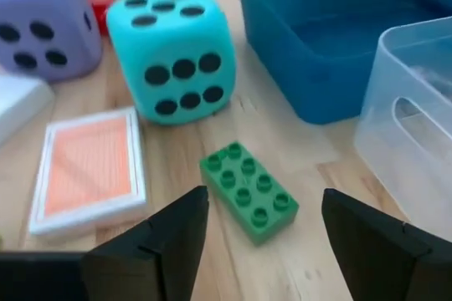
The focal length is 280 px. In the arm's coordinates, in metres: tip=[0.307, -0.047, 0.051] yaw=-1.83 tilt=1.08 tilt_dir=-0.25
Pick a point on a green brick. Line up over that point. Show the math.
Green brick: at (261, 204)
Going straight down, the gripper lands at: (261, 260)
Offset right in the image: about 0.000 m
Offset up in the image: about 0.026 m
Image right, in the arm's axes = (cos(yaw), sin(yaw)) = (cos(-1.83), sin(-1.83)) = (-0.256, -0.967)
Image up, in the arm's axes = (-sin(yaw), cos(yaw)) = (0.967, -0.256)
Move = offset right * image right + offset up * image up = 0.000 * (-0.256, -0.967) + 0.026 * (0.967, -0.256) = (0.025, -0.007) m
New position = tip + move = (0.307, -0.047) + (0.025, -0.007) = (0.332, -0.054) m
Length of the move = sqrt(0.025^2 + (-0.007)^2) = 0.026 m
Lined up before the move (within 0.02 m)? 0.026 >= 0.02, so no
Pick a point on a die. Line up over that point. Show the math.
Die: at (170, 36)
Going straight down, the gripper lands at: (261, 260)
Offset right in the image: about -0.056 m
Offset up in the image: about 0.112 m
Image right, in the arm's axes = (cos(yaw), sin(yaw)) = (cos(-1.83), sin(-1.83)) = (-0.256, -0.967)
Image up, in the arm's axes = (-sin(yaw), cos(yaw)) = (0.967, -0.256)
Move = offset right * image right + offset up * image up = -0.056 * (-0.256, -0.967) + 0.112 * (0.967, -0.256) = (0.123, 0.025) m
New position = tip + move = (0.307, -0.047) + (0.123, 0.025) = (0.430, -0.022) m
Length of the move = sqrt(0.123^2 + 0.025^2) = 0.126 m
Lined up before the move (within 0.02 m)? 0.126 >= 0.02, so no
